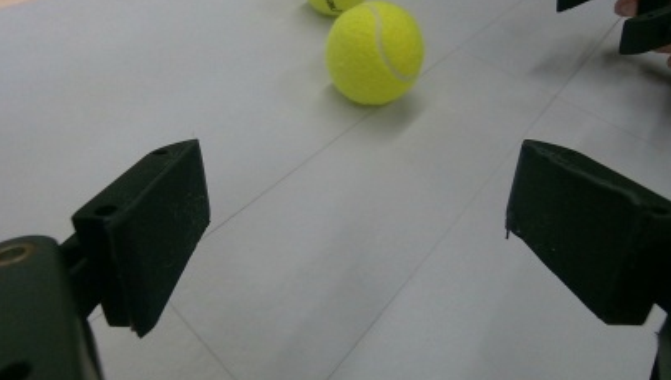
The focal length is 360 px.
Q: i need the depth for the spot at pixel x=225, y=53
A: 28.7 cm
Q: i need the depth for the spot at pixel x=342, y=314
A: 16.9 cm
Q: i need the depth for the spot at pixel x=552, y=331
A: 17.4 cm
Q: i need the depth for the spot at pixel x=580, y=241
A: 7.5 cm
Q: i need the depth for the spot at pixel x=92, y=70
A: 26.0 cm
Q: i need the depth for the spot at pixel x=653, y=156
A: 26.0 cm
